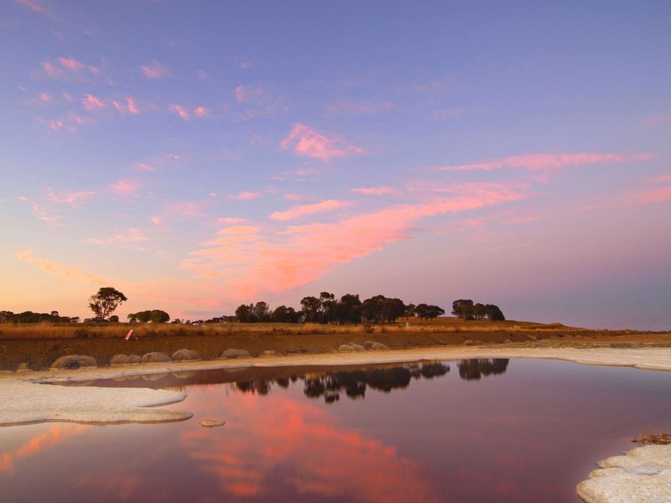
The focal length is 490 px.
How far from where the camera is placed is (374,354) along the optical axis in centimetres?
4331

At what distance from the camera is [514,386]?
23.8 m

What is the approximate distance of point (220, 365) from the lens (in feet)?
110

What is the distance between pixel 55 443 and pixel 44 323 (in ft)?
131

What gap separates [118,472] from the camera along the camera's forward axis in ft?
33.7

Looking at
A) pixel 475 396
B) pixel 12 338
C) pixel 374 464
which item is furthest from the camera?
pixel 12 338

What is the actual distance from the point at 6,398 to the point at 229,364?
1677cm

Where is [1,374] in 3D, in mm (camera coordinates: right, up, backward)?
(-18552, -7005, -27121)

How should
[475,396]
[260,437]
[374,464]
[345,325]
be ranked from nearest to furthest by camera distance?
[374,464]
[260,437]
[475,396]
[345,325]

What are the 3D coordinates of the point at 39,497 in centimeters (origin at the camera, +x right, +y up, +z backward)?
(-548, -461, -880)

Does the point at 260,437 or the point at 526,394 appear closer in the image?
the point at 260,437

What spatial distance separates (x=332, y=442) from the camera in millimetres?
12977

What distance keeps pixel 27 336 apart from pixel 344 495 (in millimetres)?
34771

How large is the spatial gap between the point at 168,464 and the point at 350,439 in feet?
16.0

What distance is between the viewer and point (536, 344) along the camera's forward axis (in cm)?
5519

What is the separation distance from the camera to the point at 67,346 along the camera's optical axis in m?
33.9

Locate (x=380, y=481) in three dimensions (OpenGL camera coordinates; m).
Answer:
(0.94, -4.80, -9.71)

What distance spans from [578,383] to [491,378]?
4.65 metres

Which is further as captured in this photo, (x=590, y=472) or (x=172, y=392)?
(x=172, y=392)

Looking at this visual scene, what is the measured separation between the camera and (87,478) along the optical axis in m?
9.94

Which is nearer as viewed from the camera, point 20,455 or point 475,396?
point 20,455

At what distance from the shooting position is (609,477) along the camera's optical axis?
8.98m

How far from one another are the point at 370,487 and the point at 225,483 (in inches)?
117
